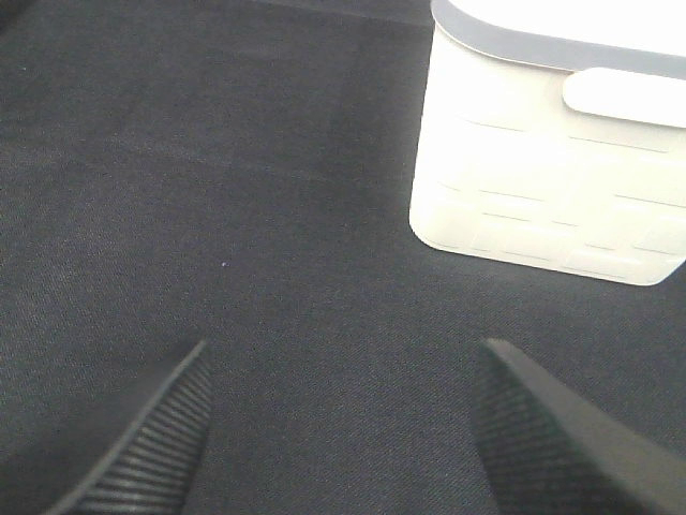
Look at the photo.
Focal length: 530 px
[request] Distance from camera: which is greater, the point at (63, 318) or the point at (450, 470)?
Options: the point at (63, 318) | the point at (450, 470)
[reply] the point at (63, 318)
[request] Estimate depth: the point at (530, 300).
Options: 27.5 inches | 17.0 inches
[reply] 17.0 inches
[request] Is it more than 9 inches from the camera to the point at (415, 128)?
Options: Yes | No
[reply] Yes
